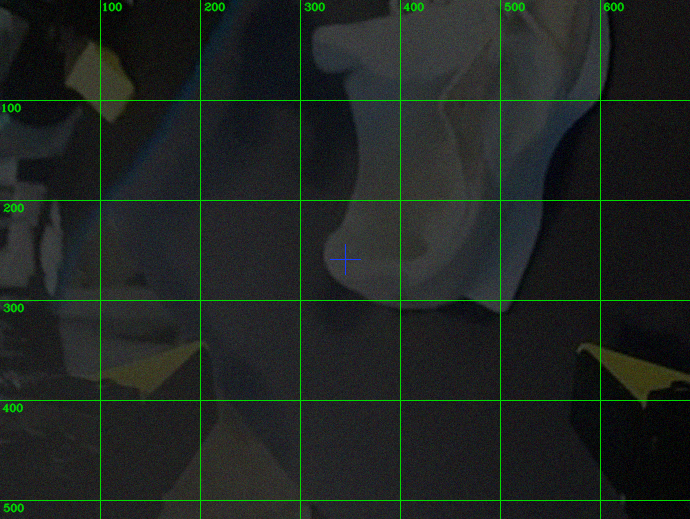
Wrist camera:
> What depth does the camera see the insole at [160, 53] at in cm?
21.4
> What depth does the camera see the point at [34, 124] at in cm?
29.2
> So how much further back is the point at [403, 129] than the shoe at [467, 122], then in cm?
4.7
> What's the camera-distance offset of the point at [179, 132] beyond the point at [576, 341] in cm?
44.2
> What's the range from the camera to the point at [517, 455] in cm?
31.5
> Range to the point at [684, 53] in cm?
23.0
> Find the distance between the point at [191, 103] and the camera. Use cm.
70.6
